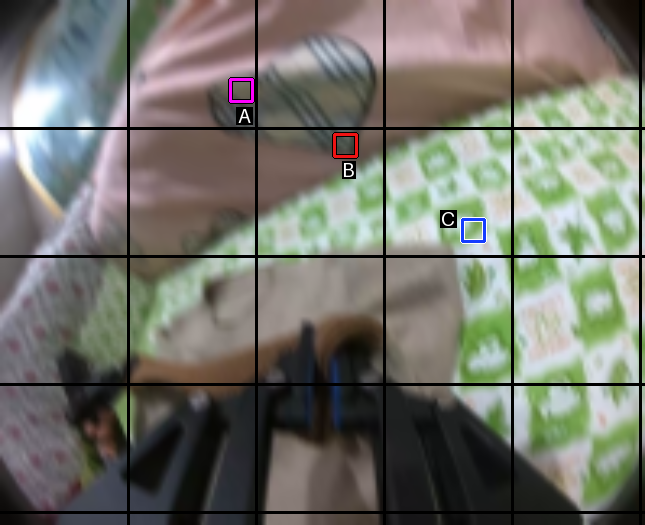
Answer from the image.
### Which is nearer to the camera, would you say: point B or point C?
point C

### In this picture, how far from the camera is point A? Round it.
around 23 centimeters

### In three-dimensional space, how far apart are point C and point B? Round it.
around 19 centimeters

